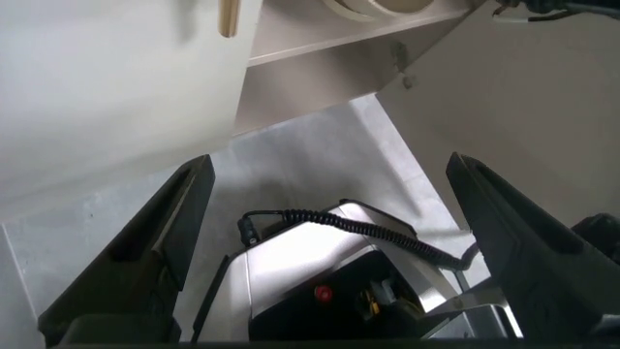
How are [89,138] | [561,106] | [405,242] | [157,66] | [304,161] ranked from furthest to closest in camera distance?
[304,161] → [405,242] → [561,106] → [89,138] → [157,66]

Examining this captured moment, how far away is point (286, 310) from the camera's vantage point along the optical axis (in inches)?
19.55

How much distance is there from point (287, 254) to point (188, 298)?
309 mm

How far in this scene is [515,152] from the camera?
21.63 inches

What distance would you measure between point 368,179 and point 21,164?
0.69 meters

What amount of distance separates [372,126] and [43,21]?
2.496 ft

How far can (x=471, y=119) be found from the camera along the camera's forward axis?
58.3 centimetres

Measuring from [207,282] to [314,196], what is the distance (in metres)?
0.31

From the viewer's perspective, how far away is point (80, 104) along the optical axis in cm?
27.0

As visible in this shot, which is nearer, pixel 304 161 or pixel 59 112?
pixel 59 112

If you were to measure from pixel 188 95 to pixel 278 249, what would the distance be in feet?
0.89

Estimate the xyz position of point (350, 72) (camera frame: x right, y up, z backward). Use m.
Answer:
(0.094, 0.250, -0.741)

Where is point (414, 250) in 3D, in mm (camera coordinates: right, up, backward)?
(194, -133, -590)

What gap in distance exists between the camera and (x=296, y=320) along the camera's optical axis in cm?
49.9

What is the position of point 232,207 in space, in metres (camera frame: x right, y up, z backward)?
(-0.175, -0.066, -0.723)

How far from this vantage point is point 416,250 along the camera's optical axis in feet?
1.93

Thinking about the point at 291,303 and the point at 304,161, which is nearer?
the point at 291,303

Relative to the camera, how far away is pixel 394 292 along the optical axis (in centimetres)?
55.6

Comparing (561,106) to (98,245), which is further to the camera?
(98,245)

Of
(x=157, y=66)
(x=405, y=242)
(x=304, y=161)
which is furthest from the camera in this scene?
(x=304, y=161)

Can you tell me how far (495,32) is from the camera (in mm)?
471

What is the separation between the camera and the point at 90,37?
0.662 feet

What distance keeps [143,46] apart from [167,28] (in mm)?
24
